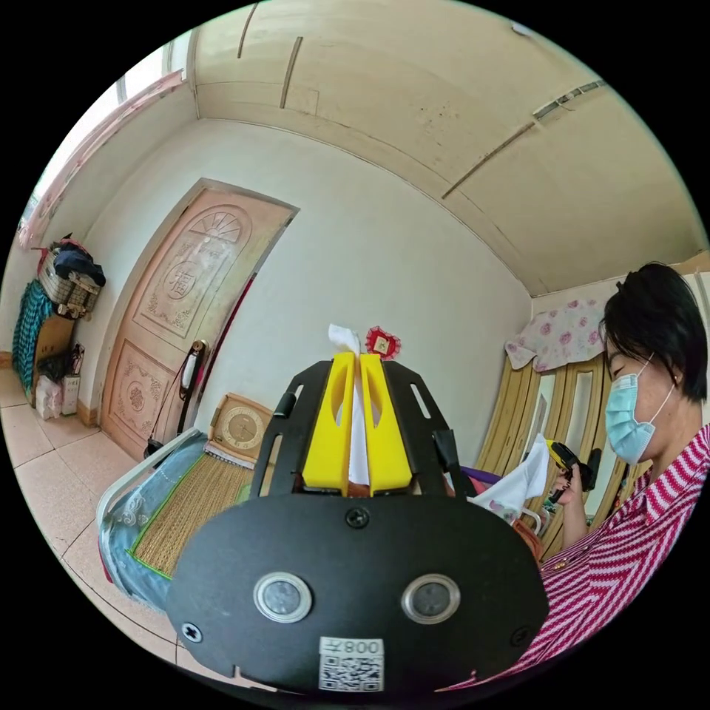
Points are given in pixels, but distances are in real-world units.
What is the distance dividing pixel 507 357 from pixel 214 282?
3618 mm

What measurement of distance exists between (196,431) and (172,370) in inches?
23.43

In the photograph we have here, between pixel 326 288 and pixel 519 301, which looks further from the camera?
pixel 519 301

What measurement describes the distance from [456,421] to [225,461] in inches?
88.77

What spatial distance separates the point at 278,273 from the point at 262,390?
103.0cm

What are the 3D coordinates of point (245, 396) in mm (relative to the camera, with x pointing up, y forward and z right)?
(-278, 1534, -925)

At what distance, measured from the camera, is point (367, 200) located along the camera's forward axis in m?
1.997

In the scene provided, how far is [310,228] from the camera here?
1786 millimetres

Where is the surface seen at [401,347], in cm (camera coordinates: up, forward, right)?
(13.3, 193.2, 40.8)

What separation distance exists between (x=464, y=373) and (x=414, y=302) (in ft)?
3.245

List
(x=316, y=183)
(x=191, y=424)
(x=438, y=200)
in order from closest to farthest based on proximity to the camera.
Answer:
(x=191, y=424), (x=316, y=183), (x=438, y=200)

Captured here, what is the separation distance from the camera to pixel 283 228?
1.751m

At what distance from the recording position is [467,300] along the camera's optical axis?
2316 millimetres

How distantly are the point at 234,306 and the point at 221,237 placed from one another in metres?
0.808

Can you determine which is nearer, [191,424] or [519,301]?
[191,424]

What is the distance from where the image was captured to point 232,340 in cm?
154.5

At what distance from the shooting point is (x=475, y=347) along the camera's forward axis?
227.8 cm

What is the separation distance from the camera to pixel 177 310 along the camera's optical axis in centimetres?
144.4

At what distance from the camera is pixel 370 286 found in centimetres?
190.6

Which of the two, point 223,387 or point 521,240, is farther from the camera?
point 521,240

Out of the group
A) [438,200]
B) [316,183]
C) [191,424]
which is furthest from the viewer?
[438,200]

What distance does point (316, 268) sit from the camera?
177.2 centimetres

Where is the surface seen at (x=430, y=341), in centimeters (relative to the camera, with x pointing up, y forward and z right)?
(21.3, 205.0, 74.0)
